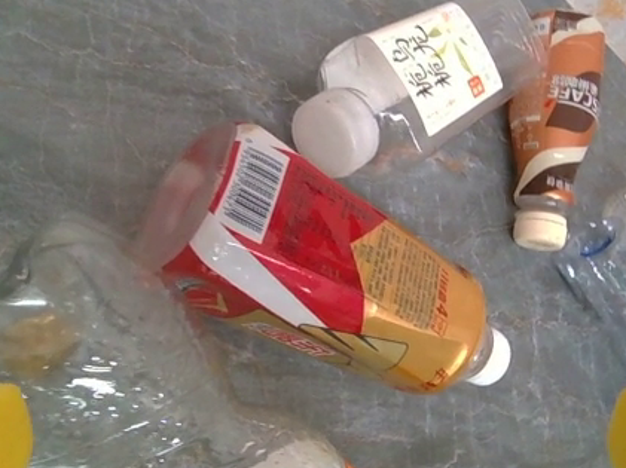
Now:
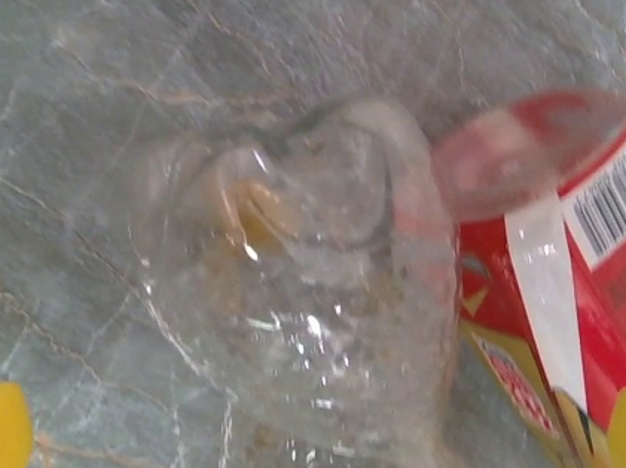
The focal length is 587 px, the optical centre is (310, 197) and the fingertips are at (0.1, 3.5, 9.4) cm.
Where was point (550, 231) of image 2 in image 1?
[220, 236]
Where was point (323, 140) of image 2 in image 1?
[29, 270]
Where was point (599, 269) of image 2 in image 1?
[265, 240]
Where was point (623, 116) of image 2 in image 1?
[229, 141]
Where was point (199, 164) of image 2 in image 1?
out of view
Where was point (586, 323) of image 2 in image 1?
[281, 275]
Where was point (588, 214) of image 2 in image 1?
[237, 213]
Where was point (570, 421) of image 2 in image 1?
[325, 339]
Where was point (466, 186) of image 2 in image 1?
[168, 233]
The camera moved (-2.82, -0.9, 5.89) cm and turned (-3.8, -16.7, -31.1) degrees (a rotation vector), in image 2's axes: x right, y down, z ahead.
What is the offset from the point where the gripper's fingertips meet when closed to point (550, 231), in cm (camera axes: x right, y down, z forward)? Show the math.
In image 1: (220, 236)
Lens distortion: small
Corrected for the turn = (220, 236) rotated by (3.8, 16.7, 31.1) degrees = (387, 192)
Shift in x = 387 - 550 = -163 px
Pixels from centre = 387 - 310 = 77 px
Depth = (focal length * move right - pixels from centre * move ahead) / shift = (587 * (-2.82) - 77 * 5.89) / (-163) = (-1655.34 - 453.53) / (-163) = -2108.87 / (-163) = 12.9 cm
Right of the camera = (x - centre x) * depth / focal length = (550 - 310) * 12.9 / 587 = 5.3 cm
Down from the camera = (y - centre y) * depth / focal length = (231 - 197) * 12.9 / 587 = 0.7 cm
Offset = (right, down, depth) - fingertips = (5.3, 0.7, 12.9) - (0.1, 3.5, 9.4) = (5.2, -2.8, 3.5) cm
Is that point where the fingertips would close? no
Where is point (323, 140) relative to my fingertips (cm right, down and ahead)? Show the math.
In image 1: (29, 270)
Lens distortion: small
Corrected for the turn = (29, 270) rotated by (3.8, 16.7, 31.1) degrees = (223, 129)
Shift in x = 223 - 323 = -100 px
Pixels from centre = 223 - 310 = -87 px
Depth = (focal length * move right - pixels from centre * move ahead) / shift = (587 * (-2.82) - (-87) * 5.89) / (-100) = (-1655.34 - (-512.43)) / (-100) = -1142.91 / (-100) = 11.4 cm
Right of the camera = (x - centre x) * depth / focal length = (323 - 310) * 11.4 / 587 = 0.3 cm
Down from the camera = (y - centre y) * depth / focal length = (140 - 197) * 11.4 / 587 = -1.1 cm
Offset = (right, down, depth) - fingertips = (0.3, -1.1, 11.4) - (0.1, 3.5, 9.4) = (0.2, -4.6, 2.0) cm
Is that point where the fingertips would close? no
